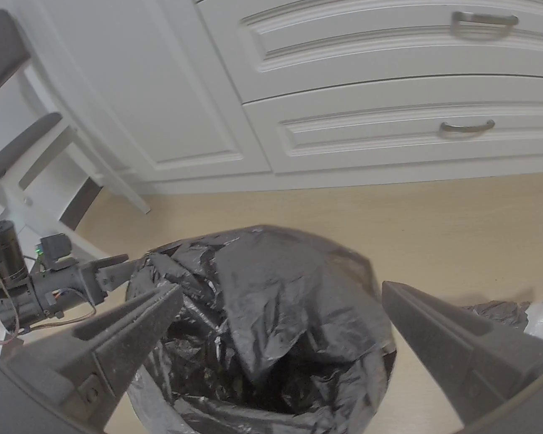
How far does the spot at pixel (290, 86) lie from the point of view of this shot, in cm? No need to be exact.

31 cm

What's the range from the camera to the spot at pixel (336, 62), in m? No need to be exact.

0.26 m

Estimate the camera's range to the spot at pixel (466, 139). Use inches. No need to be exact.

12 in

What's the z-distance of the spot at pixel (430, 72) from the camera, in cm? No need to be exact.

23 cm

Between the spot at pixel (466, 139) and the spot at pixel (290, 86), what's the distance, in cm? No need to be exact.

35 cm

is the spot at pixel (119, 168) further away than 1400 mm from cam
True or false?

False

